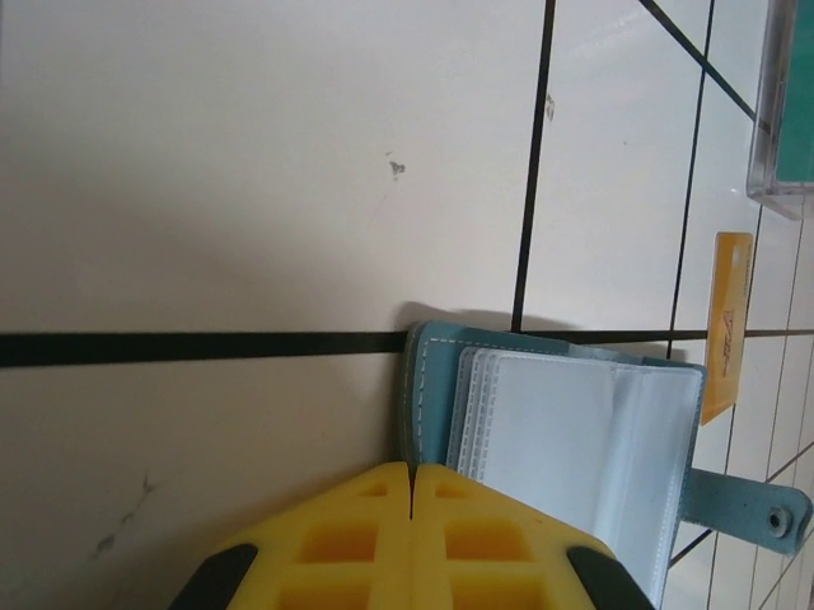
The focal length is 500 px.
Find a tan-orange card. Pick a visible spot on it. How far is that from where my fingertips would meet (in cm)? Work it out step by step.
Where the fingertips would meet: pixel (412, 491), depth ≈ 9.4 cm
Tan-orange card: pixel (733, 250), depth ≈ 22.6 cm
Ahead = object depth - fingertip depth = 22.6 - 9.4 = 13.2 cm
Right of the fingertips ≈ 14.7 cm
Down from the fingertips ≈ -6.0 cm
Total distance = √(ahead² + right² + down²) = √(13.2² + 14.7² + (-6.0)²) = 20.6 cm
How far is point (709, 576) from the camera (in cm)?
26.0
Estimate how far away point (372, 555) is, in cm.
7.3
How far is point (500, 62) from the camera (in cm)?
10.6
